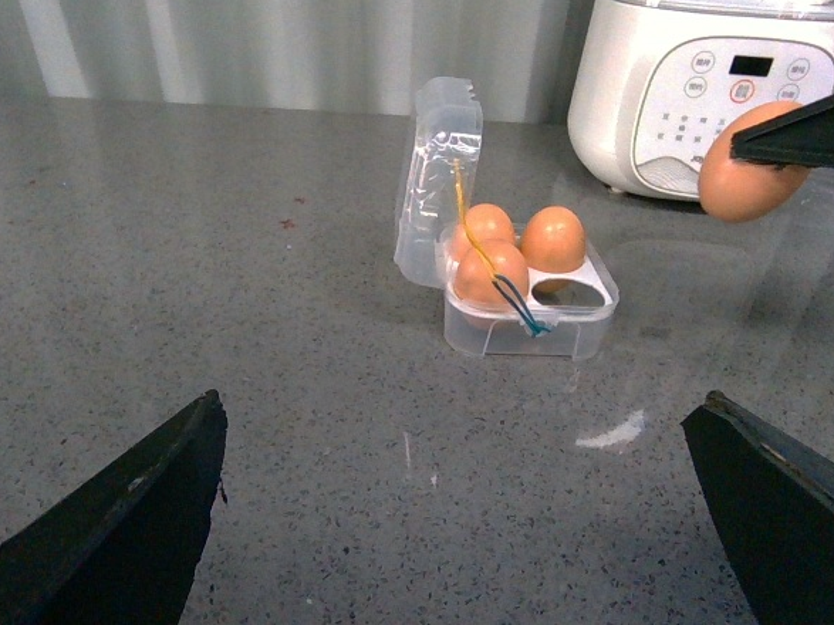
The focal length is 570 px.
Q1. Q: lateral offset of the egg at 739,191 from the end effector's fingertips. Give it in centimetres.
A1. 13.4 cm to the right.

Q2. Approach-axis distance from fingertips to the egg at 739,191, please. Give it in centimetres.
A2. 15.3 cm.

